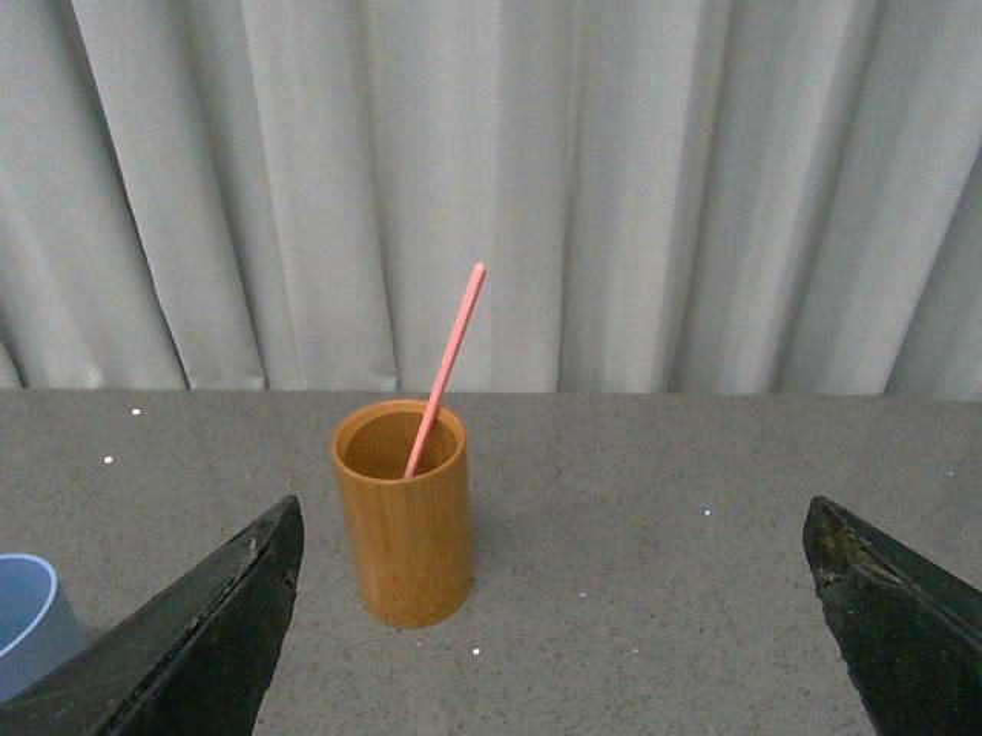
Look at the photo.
[request] how far is the blue cup @ (x=42, y=637) away from the gripper tips
[millimeters] Roughly is fine.
[reply] roughly 318 mm
